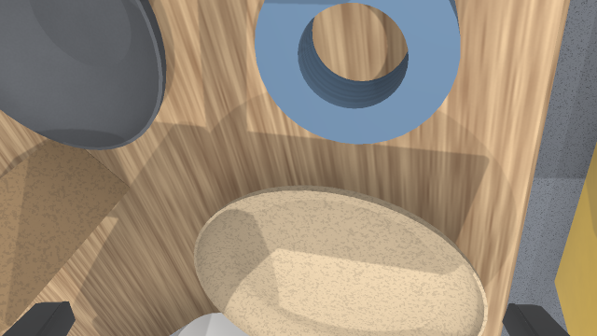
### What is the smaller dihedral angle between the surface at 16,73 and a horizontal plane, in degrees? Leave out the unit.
43

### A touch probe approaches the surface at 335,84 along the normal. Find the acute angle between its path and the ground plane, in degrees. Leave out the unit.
0

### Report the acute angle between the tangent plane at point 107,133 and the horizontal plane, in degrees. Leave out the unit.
58

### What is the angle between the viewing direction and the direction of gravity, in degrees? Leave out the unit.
41

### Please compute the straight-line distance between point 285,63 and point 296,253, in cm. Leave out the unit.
11

